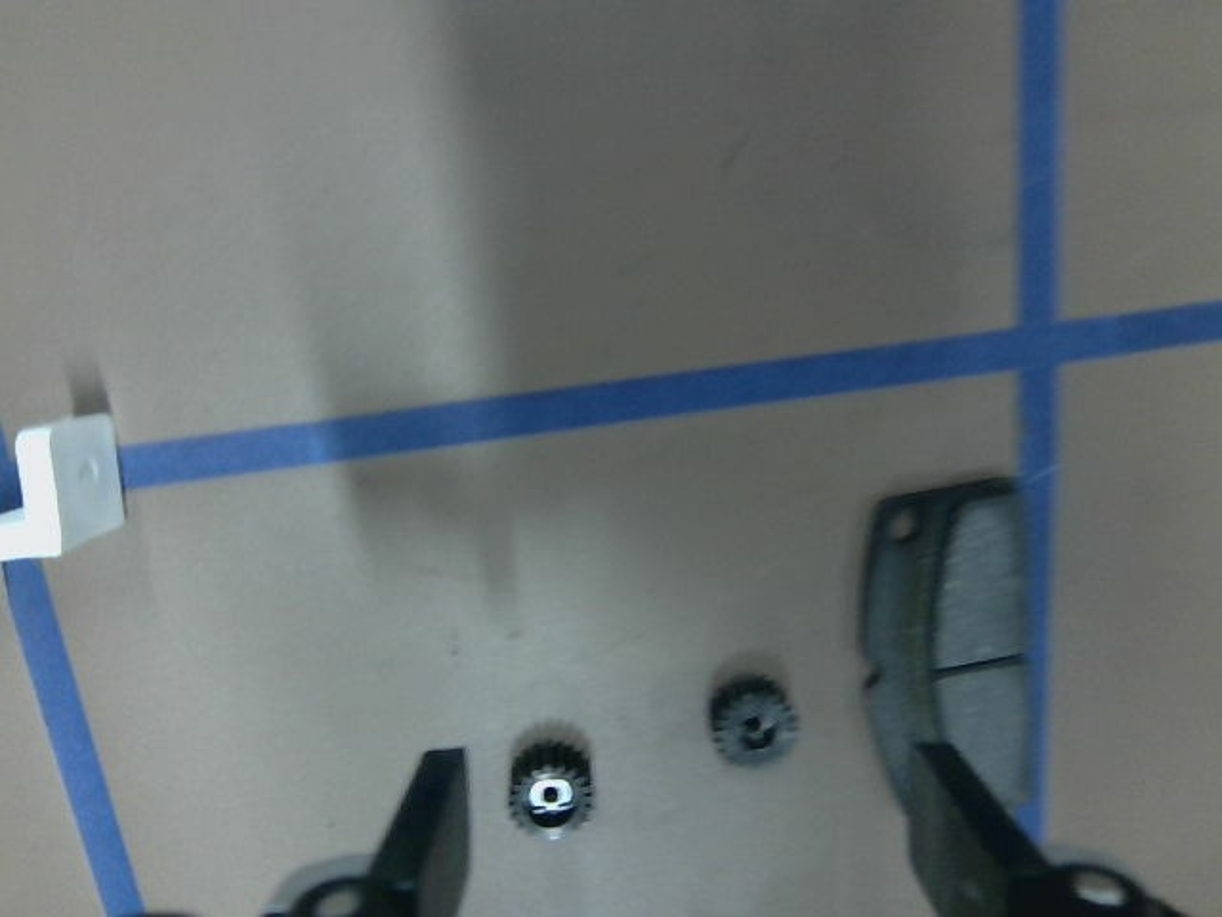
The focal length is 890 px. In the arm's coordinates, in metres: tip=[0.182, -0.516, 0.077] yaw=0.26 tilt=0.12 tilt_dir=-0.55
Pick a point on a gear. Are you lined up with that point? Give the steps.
Gear: pixel (753, 721)
Spot straight below the gripper: (645, 639)
Gap right in the picture: about 0.026 m
Gap up in the picture: about -0.021 m
Picture right, in the arm's axes = (cos(yaw), sin(yaw)) = (cos(0.26), sin(0.26)) = (0.966, 0.257)
Picture up, in the arm's axes = (-sin(yaw), cos(yaw)) = (-0.257, 0.966)
Move = gap right * picture right + gap up * picture up = 0.026 * (0.966, 0.257) + (-0.021) * (-0.257, 0.966) = (0.031, -0.014) m
Target = tip + move = (0.182, -0.516) + (0.031, -0.014) = (0.213, -0.530) m
Distance to move = sqrt(0.031^2 + (-0.014)^2) = 0.034 m
Lined up (within 0.02 m)? 0.034 >= 0.02, so no
